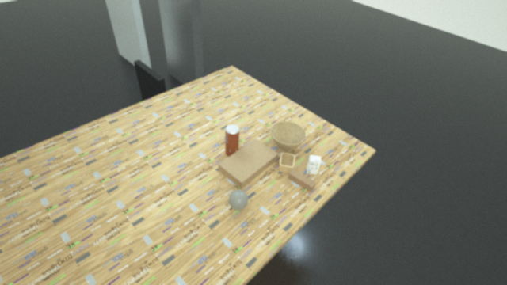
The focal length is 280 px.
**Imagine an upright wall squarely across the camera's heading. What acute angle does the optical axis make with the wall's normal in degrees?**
43

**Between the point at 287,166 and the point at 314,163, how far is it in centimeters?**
9.9

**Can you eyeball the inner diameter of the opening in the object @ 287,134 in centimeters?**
14.2

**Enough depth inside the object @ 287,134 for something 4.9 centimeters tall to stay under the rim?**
Yes.

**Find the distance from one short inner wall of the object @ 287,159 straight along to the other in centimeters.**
6.3

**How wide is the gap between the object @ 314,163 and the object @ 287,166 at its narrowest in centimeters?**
5.2

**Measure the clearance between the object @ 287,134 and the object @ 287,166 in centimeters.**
2.2

